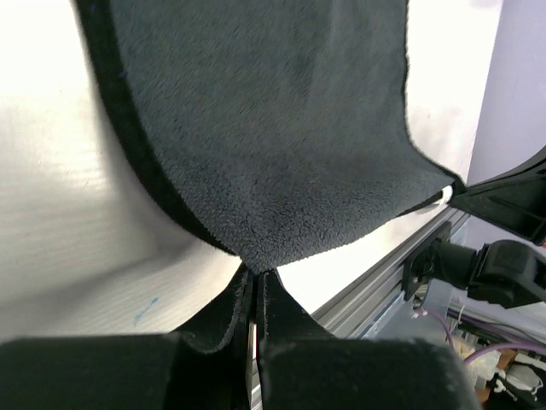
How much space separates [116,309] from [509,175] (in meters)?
0.354

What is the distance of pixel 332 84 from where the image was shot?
23.0 centimetres

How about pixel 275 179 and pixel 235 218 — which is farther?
pixel 275 179

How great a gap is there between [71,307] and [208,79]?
118mm

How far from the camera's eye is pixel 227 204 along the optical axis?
160 mm

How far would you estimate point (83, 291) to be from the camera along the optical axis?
0.458 ft

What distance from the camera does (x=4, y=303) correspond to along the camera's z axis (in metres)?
0.119

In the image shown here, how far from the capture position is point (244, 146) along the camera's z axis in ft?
0.595

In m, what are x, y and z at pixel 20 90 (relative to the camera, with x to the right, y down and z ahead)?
(-0.086, -0.039, 0.109)

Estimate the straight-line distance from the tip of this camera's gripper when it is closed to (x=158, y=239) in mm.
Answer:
53

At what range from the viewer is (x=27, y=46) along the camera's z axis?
0.354 feet

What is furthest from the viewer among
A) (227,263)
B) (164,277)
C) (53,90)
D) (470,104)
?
(470,104)

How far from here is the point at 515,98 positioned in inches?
25.31

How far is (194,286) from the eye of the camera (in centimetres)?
18.6

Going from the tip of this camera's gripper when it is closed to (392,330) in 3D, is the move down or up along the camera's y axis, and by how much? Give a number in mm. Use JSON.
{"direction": "down", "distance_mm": 154}

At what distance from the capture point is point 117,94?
0.426 ft

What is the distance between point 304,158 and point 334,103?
2.09 inches

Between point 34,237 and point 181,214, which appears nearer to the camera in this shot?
point 34,237

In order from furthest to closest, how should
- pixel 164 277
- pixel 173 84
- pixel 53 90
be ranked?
1. pixel 164 277
2. pixel 173 84
3. pixel 53 90

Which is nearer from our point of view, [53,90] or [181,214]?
[53,90]

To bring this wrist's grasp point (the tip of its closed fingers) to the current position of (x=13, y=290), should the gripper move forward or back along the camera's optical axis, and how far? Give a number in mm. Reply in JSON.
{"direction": "back", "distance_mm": 28}

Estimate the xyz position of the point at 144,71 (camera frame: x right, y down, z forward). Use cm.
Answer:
(-5.5, -5.6, 13.5)

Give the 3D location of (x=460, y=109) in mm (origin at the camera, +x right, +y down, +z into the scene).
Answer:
(290, -156, 526)

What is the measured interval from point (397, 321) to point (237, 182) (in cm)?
41.7

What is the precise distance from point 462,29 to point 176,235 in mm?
483

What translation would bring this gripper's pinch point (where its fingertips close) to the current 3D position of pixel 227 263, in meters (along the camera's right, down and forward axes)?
(-0.023, 0.009, 0.054)

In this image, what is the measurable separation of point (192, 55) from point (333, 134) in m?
0.122
